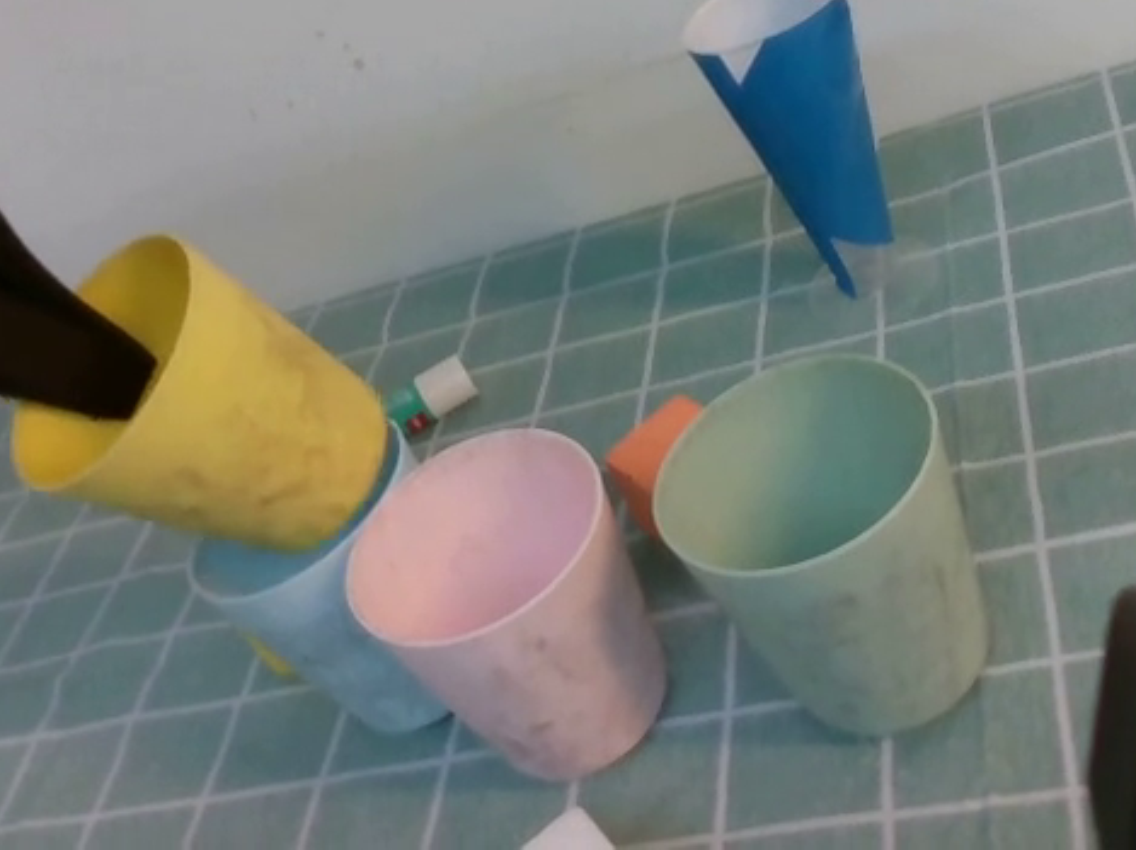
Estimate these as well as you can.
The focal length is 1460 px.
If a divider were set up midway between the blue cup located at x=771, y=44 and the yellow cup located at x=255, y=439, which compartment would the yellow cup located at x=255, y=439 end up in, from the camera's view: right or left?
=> left
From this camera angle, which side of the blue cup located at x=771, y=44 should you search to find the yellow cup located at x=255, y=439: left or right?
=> left
